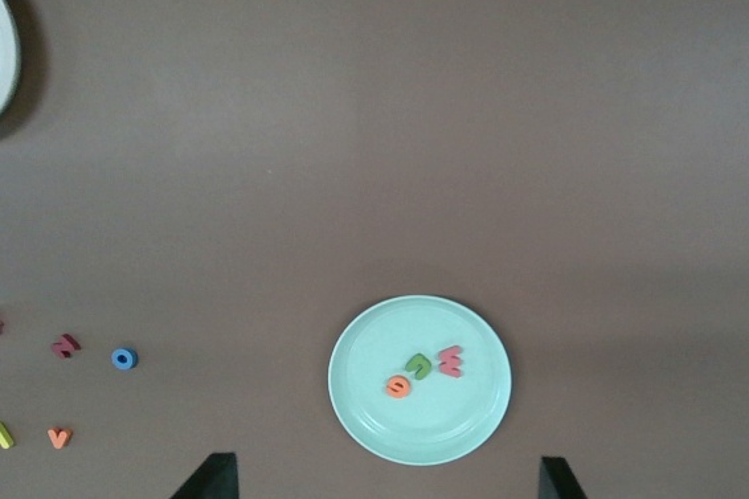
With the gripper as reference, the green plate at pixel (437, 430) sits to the right.
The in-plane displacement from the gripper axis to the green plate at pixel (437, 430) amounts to 2.7 centimeters right and 15.9 centimeters down.
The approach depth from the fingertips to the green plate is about 40.6 centimeters.
